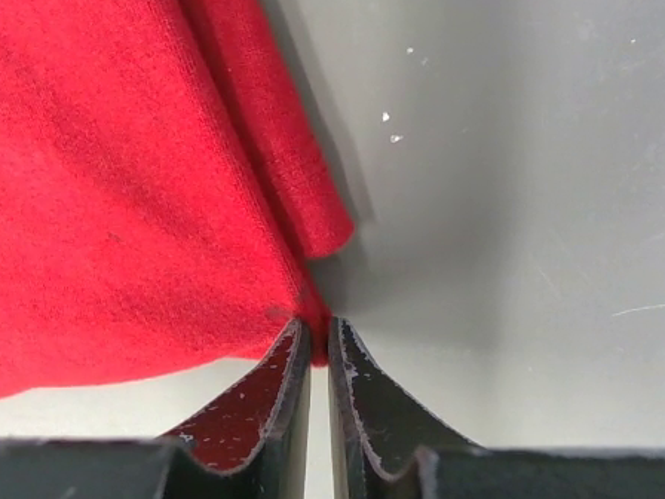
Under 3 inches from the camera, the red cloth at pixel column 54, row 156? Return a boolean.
false
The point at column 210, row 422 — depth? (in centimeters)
8.2
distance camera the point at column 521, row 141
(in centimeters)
12.3
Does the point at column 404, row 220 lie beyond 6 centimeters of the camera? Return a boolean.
true
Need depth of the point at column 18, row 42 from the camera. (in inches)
5.2
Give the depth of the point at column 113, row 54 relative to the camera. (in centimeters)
13.0
